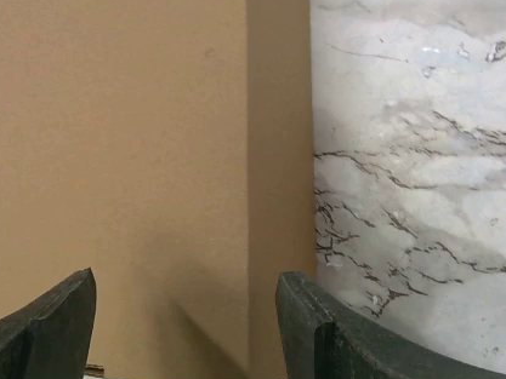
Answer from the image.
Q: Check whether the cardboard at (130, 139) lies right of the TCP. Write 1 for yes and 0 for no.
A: 0
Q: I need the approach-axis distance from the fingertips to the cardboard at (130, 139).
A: about 0.061 metres
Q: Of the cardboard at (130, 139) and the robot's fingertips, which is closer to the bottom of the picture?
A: the robot's fingertips
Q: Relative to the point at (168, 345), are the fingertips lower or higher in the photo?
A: higher
